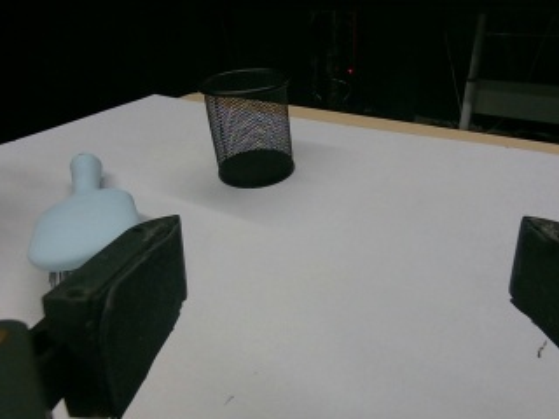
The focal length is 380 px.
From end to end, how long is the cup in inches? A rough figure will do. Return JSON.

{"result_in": 5}

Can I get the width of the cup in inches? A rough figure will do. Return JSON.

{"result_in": 3}

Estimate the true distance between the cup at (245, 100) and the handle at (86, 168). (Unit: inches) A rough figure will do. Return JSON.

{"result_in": 7}

